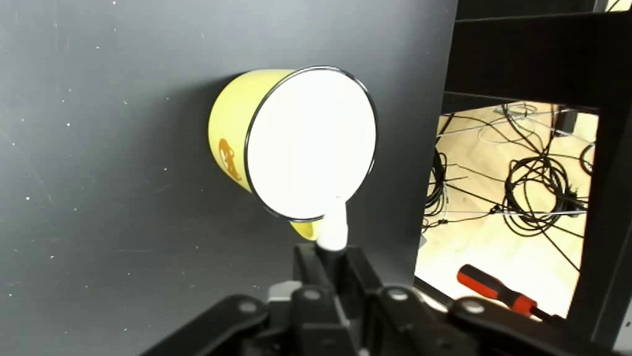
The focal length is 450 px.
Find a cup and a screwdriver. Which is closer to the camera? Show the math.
Cup: at (292, 118), depth ~ 26.5 cm
Screwdriver: at (490, 288), depth ~ 52.4 cm
Compare the depths: 26.5 < 52.4
Answer: cup
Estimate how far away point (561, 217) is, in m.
1.233
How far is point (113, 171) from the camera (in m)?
0.318
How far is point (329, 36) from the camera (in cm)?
34.9
